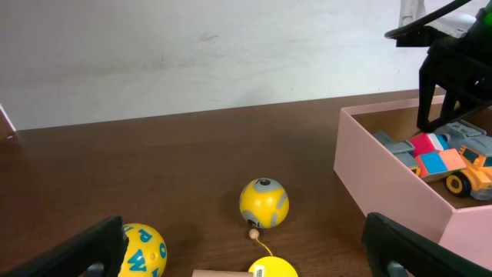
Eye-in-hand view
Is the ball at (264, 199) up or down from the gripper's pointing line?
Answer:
down
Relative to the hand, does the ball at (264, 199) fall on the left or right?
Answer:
right
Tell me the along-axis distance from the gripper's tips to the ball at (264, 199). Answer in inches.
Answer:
5.6
